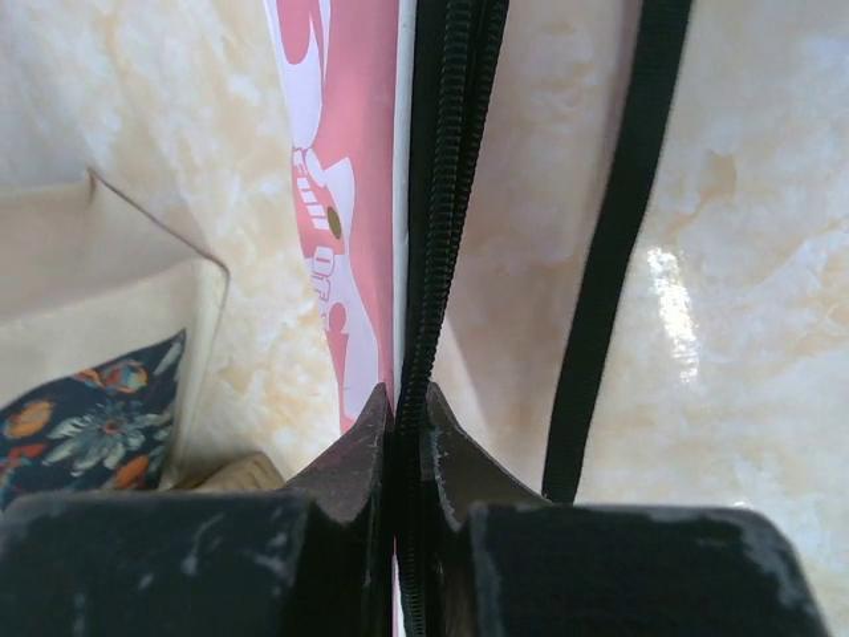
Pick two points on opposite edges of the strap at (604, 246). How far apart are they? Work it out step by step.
Real size ~ 1.8 cm
Endpoints: (591, 244), (630, 252)
Size in pixels = sqrt((630 - 591)**2 + (252 - 244)**2) = 40 px
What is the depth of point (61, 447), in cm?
33.8
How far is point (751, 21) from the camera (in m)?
0.193
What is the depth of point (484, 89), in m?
0.100
